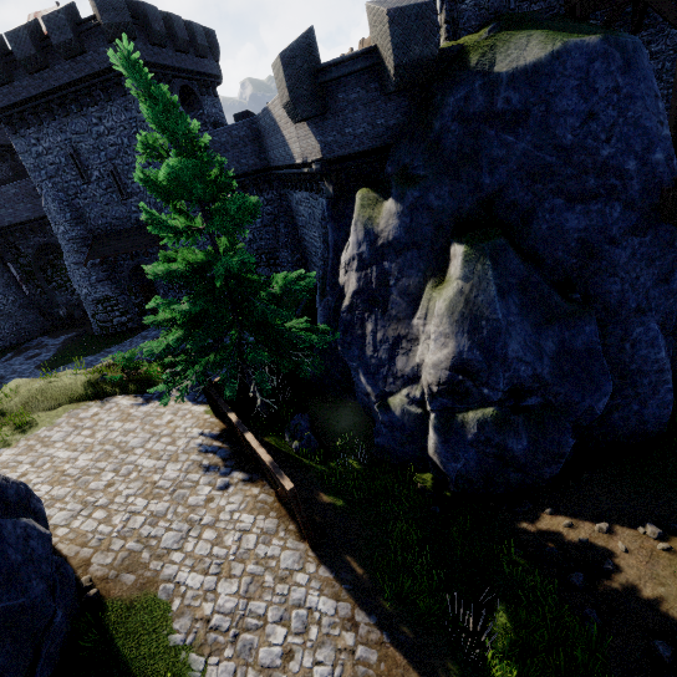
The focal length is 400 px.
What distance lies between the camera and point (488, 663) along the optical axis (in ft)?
23.1

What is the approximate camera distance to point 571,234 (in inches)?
402

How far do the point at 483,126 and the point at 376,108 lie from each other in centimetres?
328

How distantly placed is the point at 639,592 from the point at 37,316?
1619 inches

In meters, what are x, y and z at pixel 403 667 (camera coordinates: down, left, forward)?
(5.87, -1.17, 7.06)

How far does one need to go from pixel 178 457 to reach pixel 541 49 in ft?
47.5

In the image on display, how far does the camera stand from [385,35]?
10.6 metres

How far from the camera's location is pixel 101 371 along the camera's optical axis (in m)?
15.8

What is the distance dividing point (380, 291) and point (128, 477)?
8.70 m

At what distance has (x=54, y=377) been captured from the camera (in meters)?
16.3

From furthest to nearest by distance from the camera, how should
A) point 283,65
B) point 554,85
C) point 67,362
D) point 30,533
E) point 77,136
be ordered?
1. point 67,362
2. point 77,136
3. point 283,65
4. point 554,85
5. point 30,533

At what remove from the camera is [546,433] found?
32.2 ft

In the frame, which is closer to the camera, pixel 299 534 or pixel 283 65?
pixel 299 534

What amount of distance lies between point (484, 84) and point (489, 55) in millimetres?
1009

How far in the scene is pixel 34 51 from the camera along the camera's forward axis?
20.6 metres

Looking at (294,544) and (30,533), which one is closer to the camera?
(30,533)

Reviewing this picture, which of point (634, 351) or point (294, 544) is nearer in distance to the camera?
point (294, 544)

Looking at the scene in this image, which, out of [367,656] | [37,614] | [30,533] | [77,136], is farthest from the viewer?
[77,136]

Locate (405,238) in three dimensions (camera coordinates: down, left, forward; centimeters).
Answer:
(-285, -190, 1136)

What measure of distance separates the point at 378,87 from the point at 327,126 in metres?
2.00

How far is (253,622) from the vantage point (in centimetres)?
765

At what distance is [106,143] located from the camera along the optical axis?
23.2 m

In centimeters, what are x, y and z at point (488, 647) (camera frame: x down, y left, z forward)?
(576, -279, 738)
